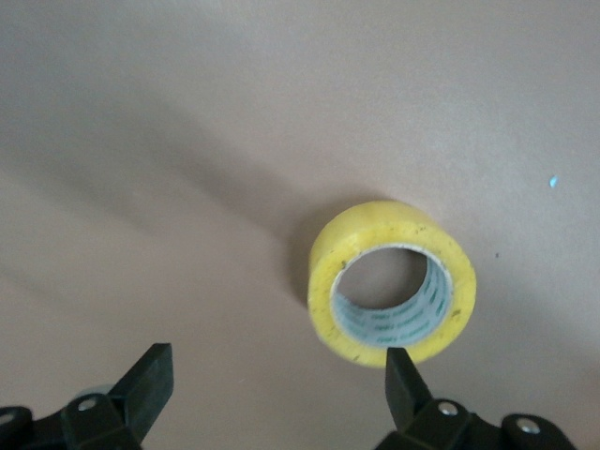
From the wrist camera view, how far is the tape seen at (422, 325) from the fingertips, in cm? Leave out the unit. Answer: 13.1
